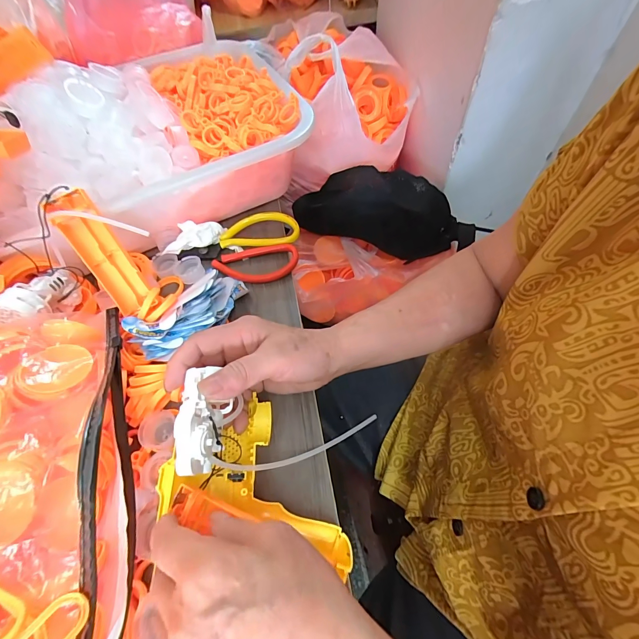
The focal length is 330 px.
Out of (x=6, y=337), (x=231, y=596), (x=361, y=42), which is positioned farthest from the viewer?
(x=361, y=42)

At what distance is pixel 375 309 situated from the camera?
0.933 feet

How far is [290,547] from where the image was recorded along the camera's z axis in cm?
15.6

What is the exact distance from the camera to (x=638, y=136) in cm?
15.8

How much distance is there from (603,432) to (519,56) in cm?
46.1

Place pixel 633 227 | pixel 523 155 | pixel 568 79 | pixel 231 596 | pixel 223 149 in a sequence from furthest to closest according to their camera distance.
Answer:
pixel 523 155, pixel 568 79, pixel 223 149, pixel 633 227, pixel 231 596

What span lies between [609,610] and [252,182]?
1.362ft

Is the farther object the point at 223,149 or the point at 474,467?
the point at 223,149

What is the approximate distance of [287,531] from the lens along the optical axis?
0.543ft

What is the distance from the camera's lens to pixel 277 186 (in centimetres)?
39.2

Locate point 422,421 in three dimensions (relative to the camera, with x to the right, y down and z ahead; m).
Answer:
(0.115, 0.114, 0.366)

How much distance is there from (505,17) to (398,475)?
523mm

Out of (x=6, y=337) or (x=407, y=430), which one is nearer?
(x=6, y=337)

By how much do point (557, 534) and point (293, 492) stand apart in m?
0.165

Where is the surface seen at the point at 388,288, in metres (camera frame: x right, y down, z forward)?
(0.106, -0.048, 0.502)

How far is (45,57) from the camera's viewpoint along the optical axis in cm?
34.2

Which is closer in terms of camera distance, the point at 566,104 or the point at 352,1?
the point at 566,104

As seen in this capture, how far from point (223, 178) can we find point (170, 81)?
0.524ft

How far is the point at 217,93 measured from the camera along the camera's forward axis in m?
0.362

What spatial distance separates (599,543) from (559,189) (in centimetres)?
20.4

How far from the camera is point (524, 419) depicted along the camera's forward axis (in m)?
0.209

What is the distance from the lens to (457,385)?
329 millimetres

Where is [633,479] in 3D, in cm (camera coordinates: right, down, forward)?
(14.2, 7.2, 14.8)
